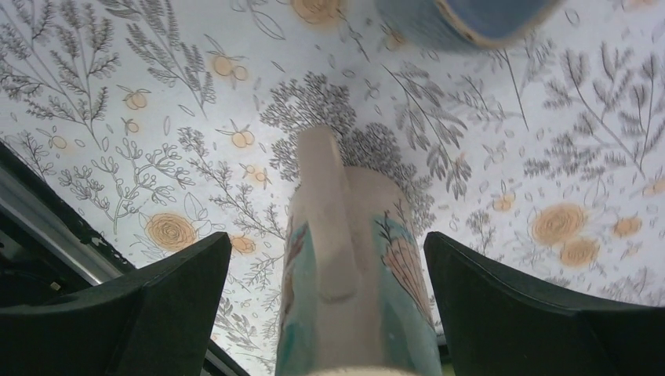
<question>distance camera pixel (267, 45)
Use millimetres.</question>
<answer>193</answer>
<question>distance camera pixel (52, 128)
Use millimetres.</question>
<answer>222</answer>
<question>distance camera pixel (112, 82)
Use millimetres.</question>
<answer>205</answer>
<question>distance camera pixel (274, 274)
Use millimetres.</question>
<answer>291</answer>
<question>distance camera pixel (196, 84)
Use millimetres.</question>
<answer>205</answer>
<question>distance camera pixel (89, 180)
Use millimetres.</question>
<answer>243</answer>
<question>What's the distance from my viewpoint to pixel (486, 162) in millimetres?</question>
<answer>232</answer>
